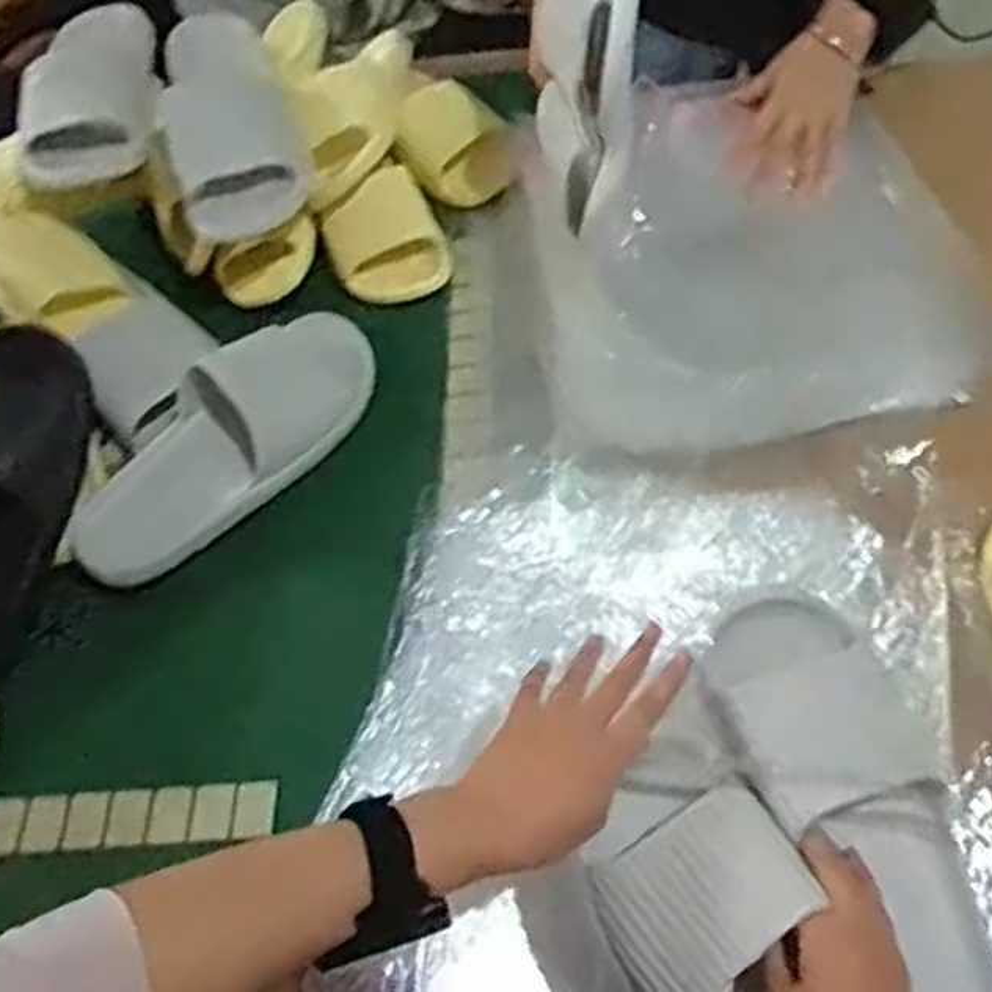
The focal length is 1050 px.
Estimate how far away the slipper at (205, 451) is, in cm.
86.4
